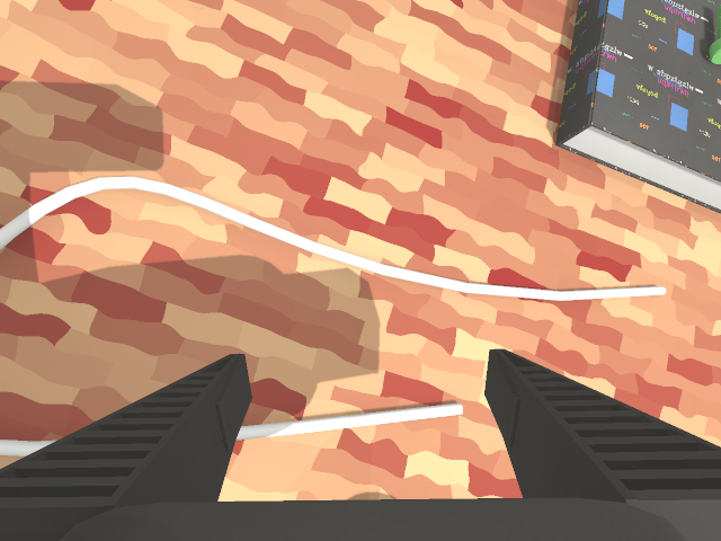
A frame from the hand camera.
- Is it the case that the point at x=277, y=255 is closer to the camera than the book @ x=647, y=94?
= Yes
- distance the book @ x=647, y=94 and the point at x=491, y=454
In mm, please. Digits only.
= 207
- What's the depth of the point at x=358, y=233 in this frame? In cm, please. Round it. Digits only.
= 18
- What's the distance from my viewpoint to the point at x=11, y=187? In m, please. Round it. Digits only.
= 0.15
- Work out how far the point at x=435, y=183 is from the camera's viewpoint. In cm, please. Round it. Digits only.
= 19
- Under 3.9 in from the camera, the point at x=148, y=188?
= No
